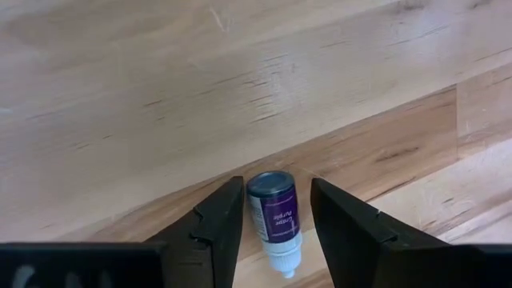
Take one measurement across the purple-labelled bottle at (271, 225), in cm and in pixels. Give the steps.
Real span: about 1.6 cm
Edge pixels: (257, 228), (298, 221)
Apparent span = sqrt((298 - 257)^2 + (228 - 221)^2) = 42 px
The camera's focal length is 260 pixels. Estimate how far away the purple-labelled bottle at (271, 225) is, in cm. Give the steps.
Depth = focal length * real span / apparent span = 260 * 1.6 / 42 = 9.9 cm
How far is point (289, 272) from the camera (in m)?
0.113
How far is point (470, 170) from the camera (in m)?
0.146
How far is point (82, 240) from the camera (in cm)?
9.4
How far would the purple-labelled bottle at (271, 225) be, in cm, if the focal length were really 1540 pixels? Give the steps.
Depth = focal length * real span / apparent span = 1540 * 1.6 / 42 = 58.7 cm
